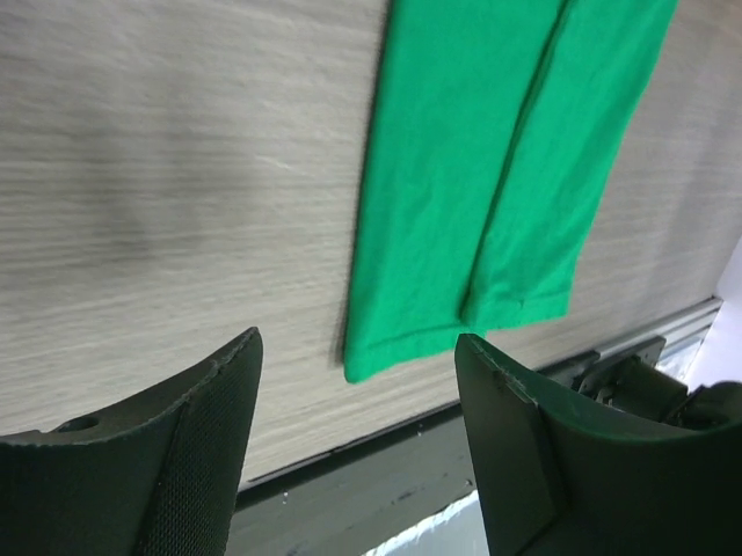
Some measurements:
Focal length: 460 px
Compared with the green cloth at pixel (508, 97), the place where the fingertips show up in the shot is lower.
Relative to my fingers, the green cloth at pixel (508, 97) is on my right.
